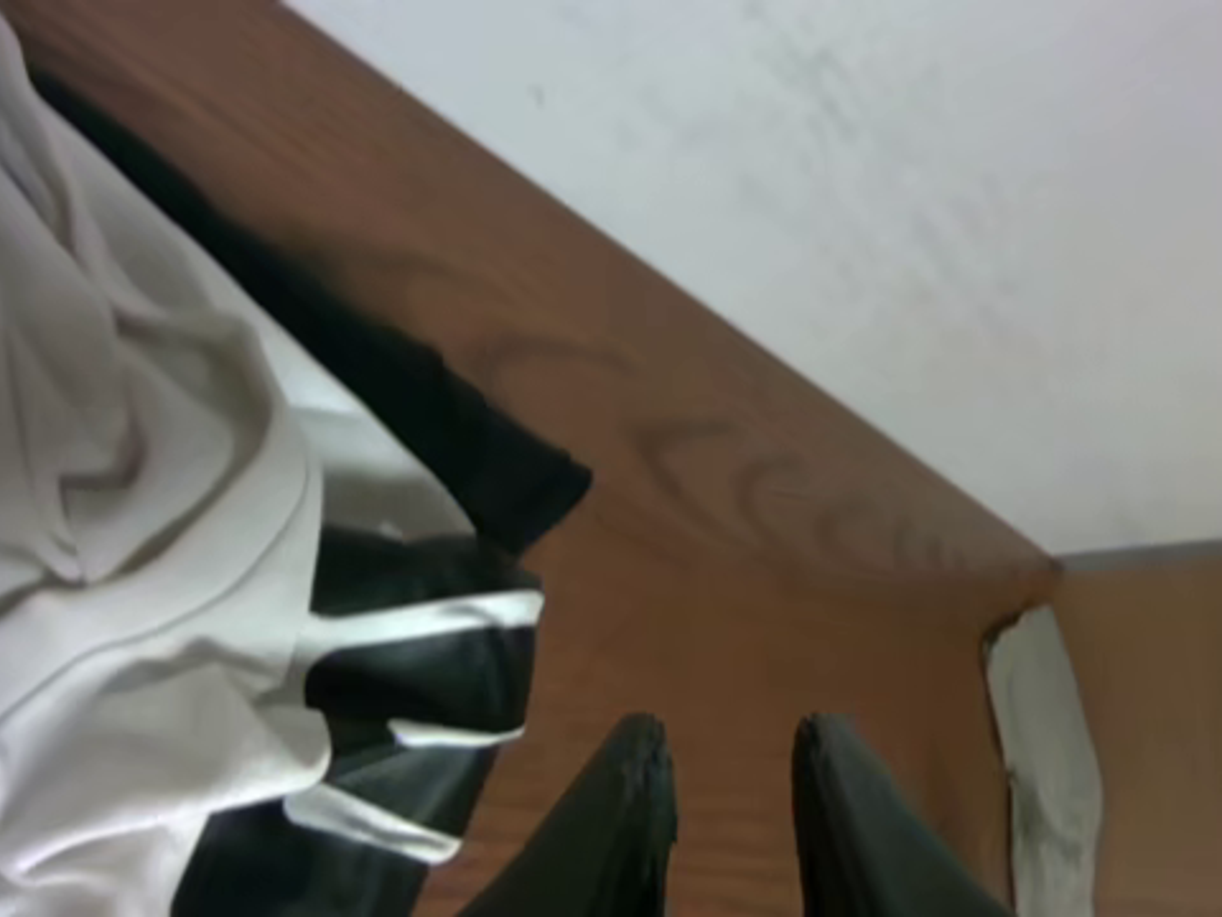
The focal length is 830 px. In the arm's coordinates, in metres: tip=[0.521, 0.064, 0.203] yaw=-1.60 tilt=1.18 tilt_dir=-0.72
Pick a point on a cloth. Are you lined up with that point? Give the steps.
Cloth: at (510, 475)
Where the gripper would land, going straight down: (5, 742)
Gap right in the image ≈ 0.069 m
Gap up in the image ≈ 0.075 m
Image right, in the arm's axes = (cos(yaw), sin(yaw)) = (cos(-1.60), sin(-1.60)) = (-0.029, -1.000)
Image up, in the arm's axes = (-sin(yaw), cos(yaw)) = (1.000, -0.029)
Move = gap right × image right + gap up × image up = 0.069 × (-0.029, -1.000) + 0.075 × (1.000, -0.029) = (0.073, -0.071) m
New position = tip + move = (0.521, 0.064) + (0.073, -0.071) = (0.594, -0.007) m
Distance to move = √(0.073² + (-0.071)²) = 0.102 m
Lined up (within 0.02 m)? 0.102 ≥ 0.02, so no
